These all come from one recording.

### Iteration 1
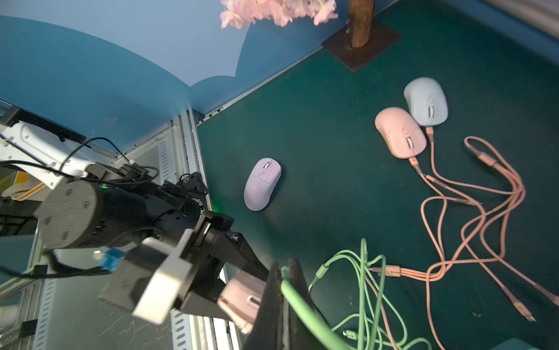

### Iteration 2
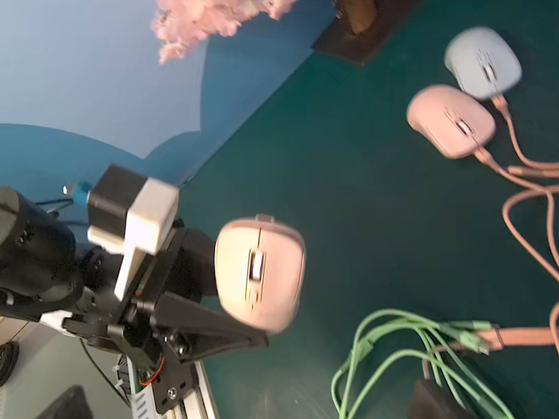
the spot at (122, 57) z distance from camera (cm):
56.0
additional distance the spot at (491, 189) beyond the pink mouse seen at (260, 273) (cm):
18.6
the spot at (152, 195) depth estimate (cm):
19.4
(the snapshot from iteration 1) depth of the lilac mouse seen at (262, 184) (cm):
41.1
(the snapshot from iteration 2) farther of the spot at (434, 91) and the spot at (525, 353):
spot at (434, 91)
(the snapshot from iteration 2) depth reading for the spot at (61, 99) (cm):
55.4
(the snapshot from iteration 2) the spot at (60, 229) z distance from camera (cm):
23.2
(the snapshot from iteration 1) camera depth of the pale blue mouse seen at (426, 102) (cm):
37.9
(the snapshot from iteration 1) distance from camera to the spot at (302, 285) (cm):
7.7
